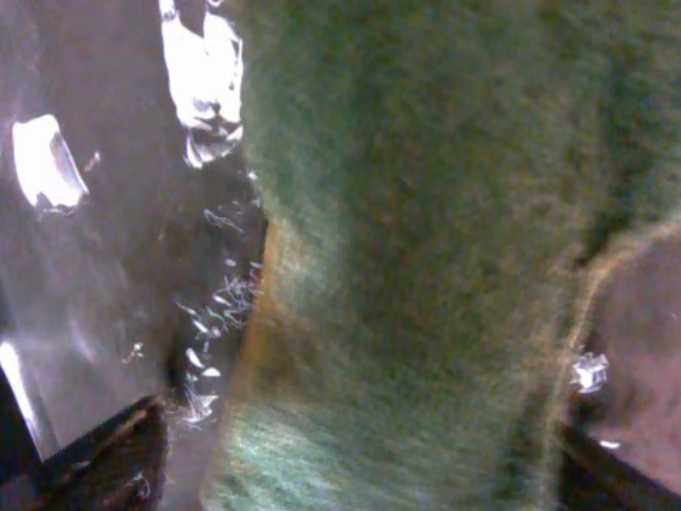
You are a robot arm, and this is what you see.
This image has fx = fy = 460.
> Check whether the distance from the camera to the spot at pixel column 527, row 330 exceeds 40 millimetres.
yes
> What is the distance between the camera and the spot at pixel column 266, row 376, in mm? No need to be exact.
~82 millimetres
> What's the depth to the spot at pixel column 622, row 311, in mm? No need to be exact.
~79 millimetres
